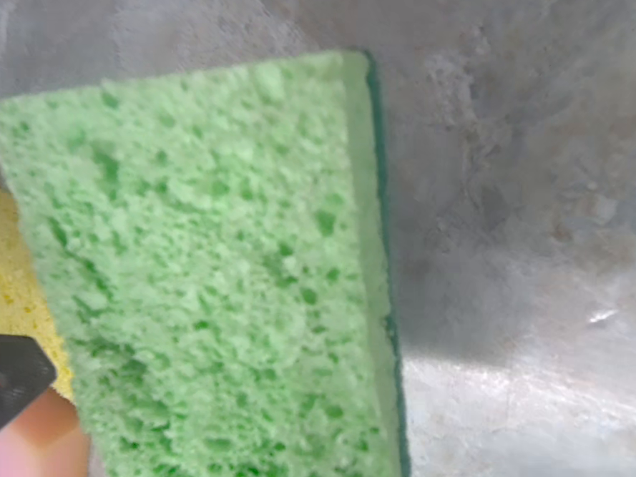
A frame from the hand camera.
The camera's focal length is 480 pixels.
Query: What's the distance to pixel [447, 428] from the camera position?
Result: ~158 millimetres.
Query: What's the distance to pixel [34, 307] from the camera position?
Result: ~241 millimetres.
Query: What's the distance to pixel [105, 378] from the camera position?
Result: ~100 millimetres.
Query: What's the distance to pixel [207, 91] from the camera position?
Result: ~70 millimetres.
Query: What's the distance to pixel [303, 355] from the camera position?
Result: ~75 millimetres.
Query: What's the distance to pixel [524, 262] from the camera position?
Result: ~132 millimetres.
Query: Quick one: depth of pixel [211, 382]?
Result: ~86 millimetres.
